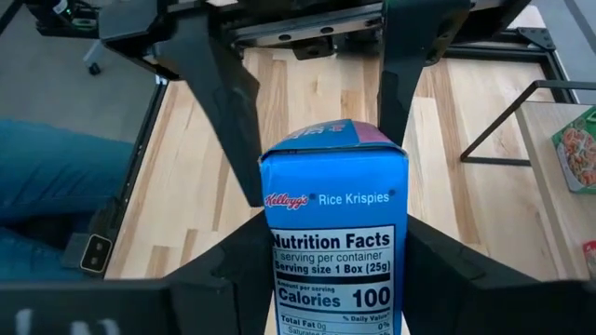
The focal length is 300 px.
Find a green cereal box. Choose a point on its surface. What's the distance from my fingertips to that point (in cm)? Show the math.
Where the fingertips would meet: pixel (332, 221), depth ≈ 10.9 cm
Green cereal box: pixel (574, 142), depth ≈ 31.4 cm
Forward = object depth - fingertip depth = 31.4 - 10.9 = 20.5 cm
Right of the fingertips ≈ 27.6 cm
Down from the fingertips ≈ -4.7 cm
Straight-line distance = sqrt(forward^2 + right^2 + down^2) = sqrt(20.5^2 + 27.6^2 + (-4.7)^2) = 34.7 cm
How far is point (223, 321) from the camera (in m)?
0.055
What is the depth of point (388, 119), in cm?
12.6
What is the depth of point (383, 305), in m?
0.088
